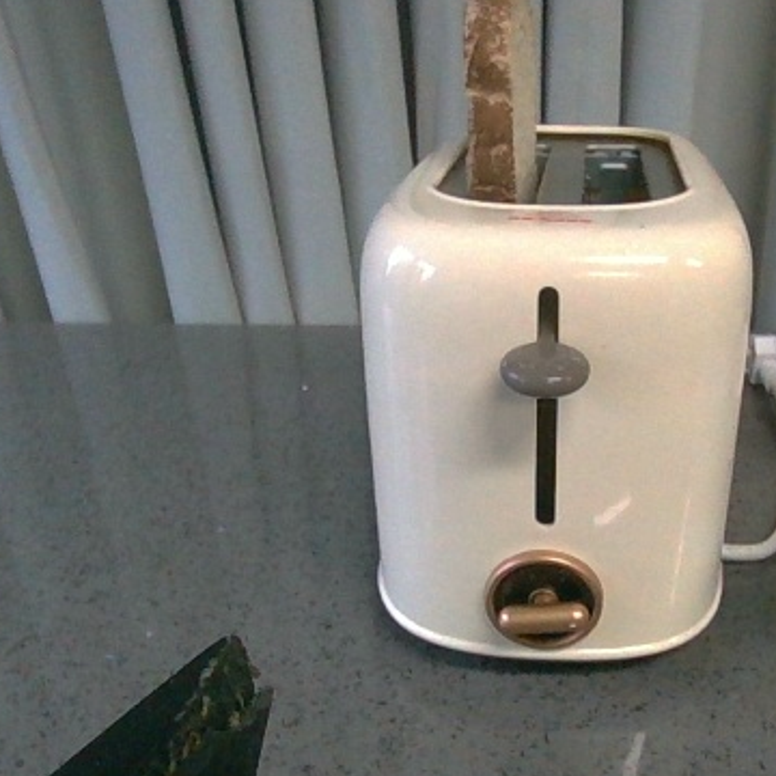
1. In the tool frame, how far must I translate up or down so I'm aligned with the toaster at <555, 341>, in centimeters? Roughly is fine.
down 2 cm
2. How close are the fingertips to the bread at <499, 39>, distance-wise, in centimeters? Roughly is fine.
25 cm
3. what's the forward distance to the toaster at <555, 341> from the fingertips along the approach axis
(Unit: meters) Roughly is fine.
0.15 m
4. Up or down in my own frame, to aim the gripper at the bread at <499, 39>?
up
